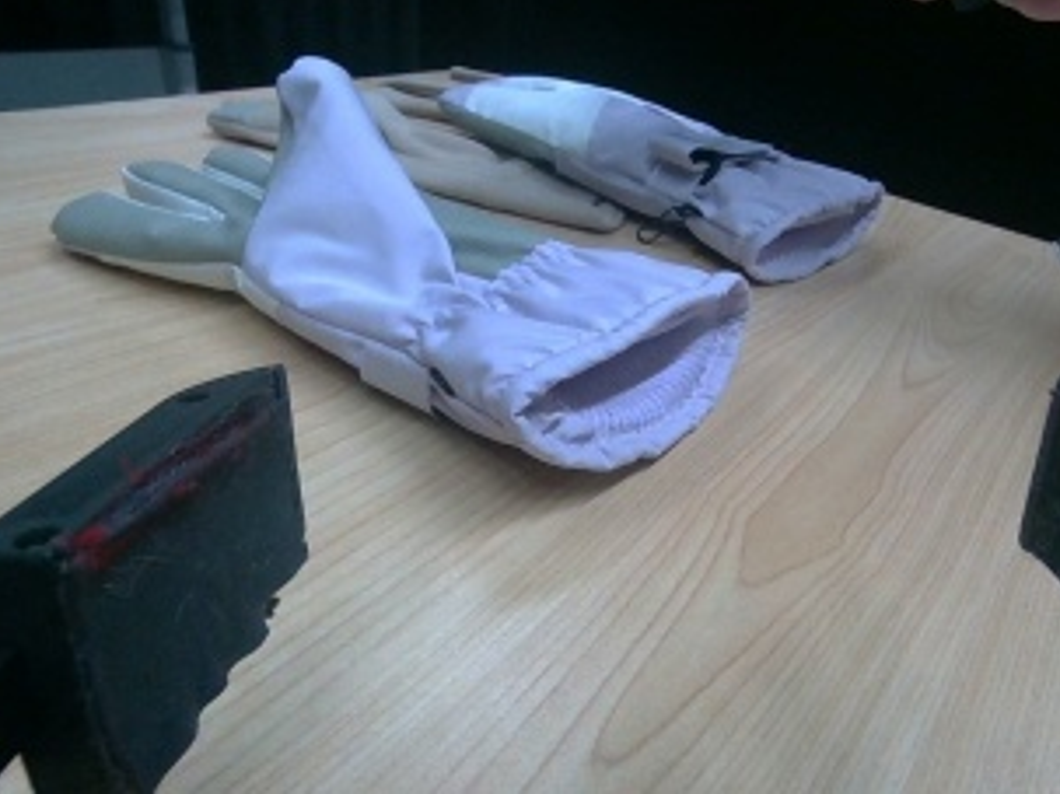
If an object sitting exactly at the photo's centre swapped places with the white glove at (778,208), which way would that object move, right or left? -> right
For a vector drawn from the beige glove at (453,169) to the white glove at (778,208) in image coordinates, does its horizontal component point right or left? -> right
